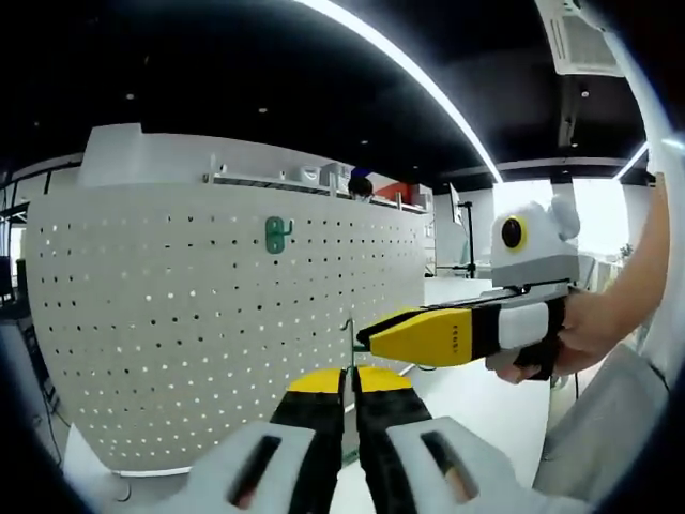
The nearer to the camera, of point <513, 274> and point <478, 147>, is point <513, 274>.
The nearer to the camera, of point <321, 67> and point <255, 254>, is point <255, 254>.
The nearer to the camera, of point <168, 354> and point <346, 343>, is point <168, 354>.
